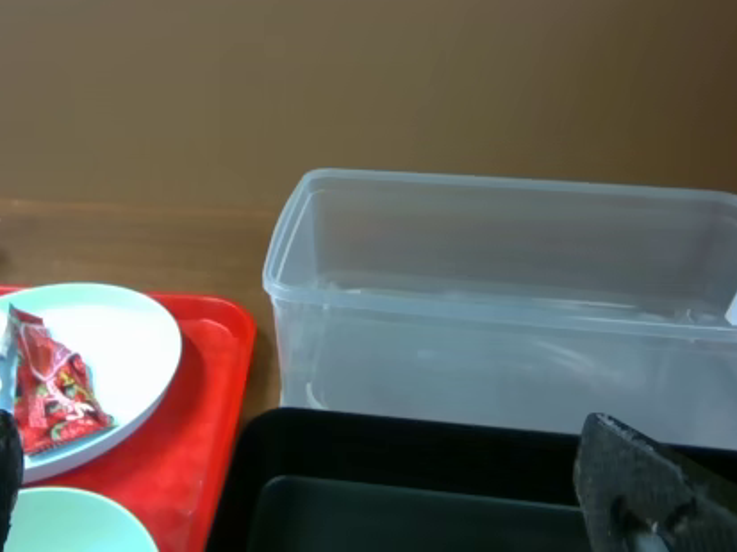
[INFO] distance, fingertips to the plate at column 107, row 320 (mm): 362
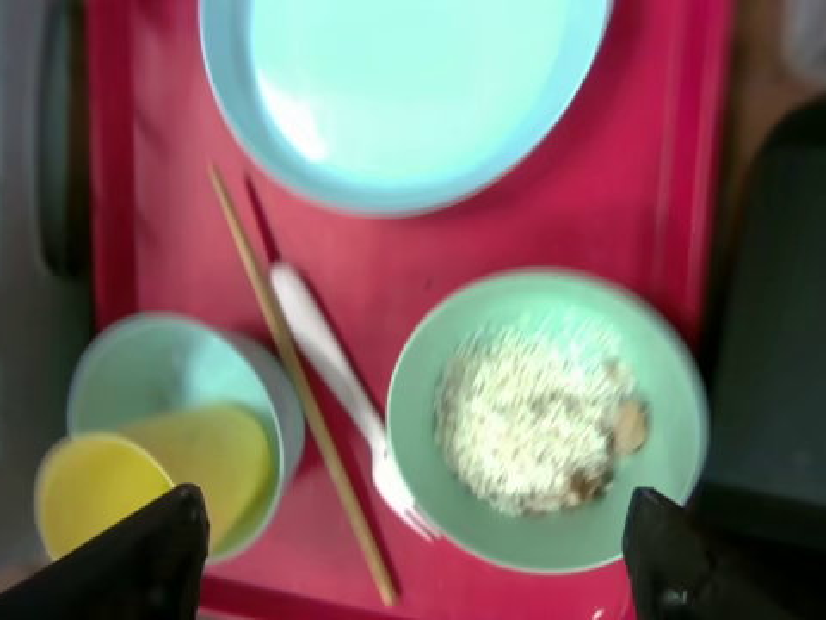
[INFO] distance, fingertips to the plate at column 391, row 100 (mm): 213
